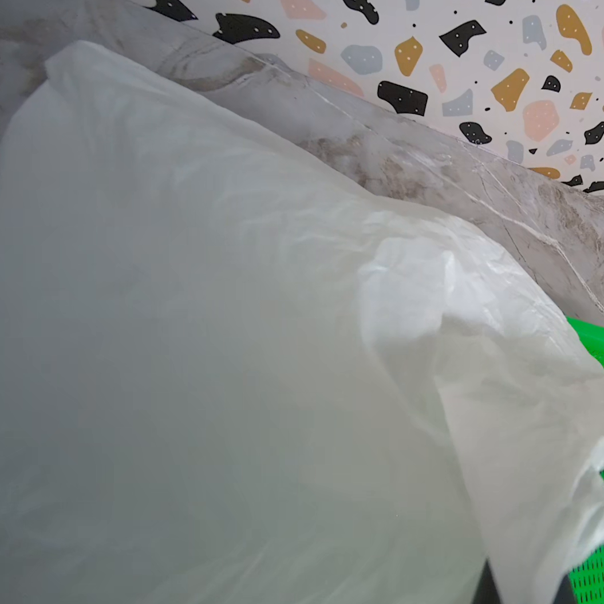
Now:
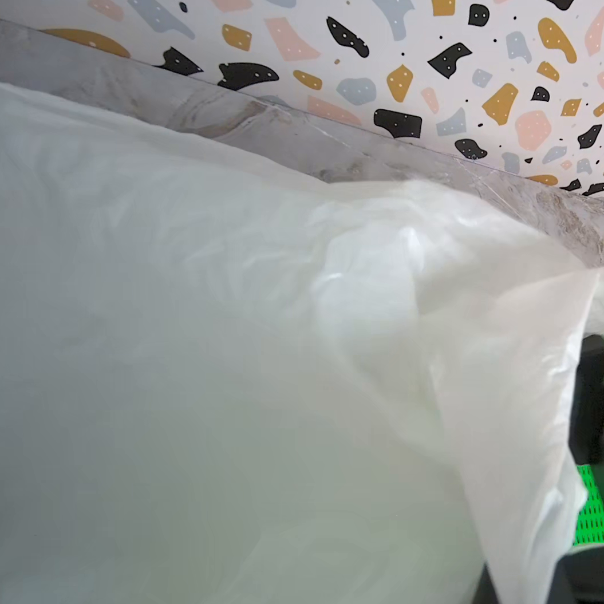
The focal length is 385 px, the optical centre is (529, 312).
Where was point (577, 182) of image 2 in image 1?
[579, 178]
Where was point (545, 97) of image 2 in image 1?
[556, 87]
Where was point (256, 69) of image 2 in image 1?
[256, 23]
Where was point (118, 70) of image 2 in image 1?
[104, 6]
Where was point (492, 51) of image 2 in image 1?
[507, 33]
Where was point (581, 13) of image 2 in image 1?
[601, 4]
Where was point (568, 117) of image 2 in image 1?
[577, 110]
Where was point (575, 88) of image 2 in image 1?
[587, 81]
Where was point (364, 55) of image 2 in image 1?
[373, 22]
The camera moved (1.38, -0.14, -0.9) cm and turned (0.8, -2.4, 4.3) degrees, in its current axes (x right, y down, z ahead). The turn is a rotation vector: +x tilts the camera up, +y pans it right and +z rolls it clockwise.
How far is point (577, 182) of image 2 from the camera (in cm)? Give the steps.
Match in image 1: (579, 178)
Lens distortion: small, but non-square pixels can throw off triangulation
Depth ≈ 65.1 cm
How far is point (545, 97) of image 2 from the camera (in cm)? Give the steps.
Match in image 1: (556, 87)
Lens distortion: small, but non-square pixels can throw off triangulation
Depth ≈ 49.3 cm
